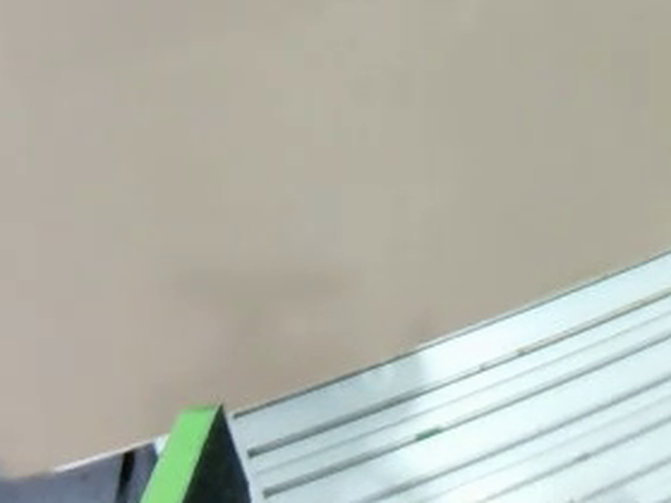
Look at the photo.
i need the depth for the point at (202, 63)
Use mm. 476
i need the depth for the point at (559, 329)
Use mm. 619
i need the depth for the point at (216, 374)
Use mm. 474
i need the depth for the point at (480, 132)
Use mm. 479
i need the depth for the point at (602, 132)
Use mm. 481
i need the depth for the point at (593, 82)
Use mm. 481
